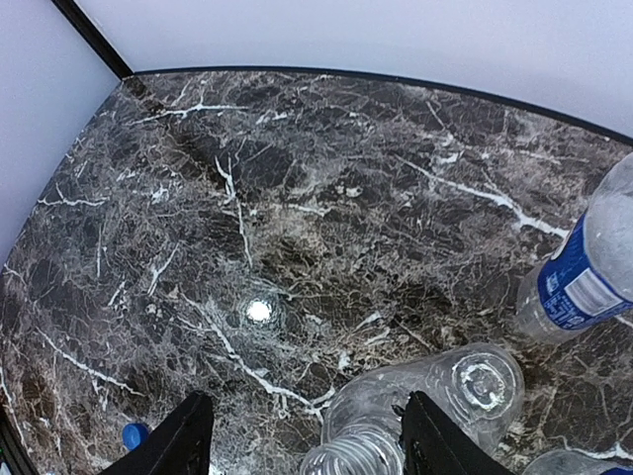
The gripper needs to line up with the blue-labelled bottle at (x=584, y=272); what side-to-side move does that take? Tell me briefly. For the blue-labelled bottle at (x=584, y=272): 5.2 inches right.
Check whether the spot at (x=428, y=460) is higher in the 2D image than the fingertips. No.
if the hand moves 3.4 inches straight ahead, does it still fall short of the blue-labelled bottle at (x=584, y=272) no
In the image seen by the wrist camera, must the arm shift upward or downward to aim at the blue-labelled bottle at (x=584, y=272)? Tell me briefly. Go up to aim at the blue-labelled bottle at (x=584, y=272).
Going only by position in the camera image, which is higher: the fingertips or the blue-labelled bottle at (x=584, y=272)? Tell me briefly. The blue-labelled bottle at (x=584, y=272) is higher in the camera image.
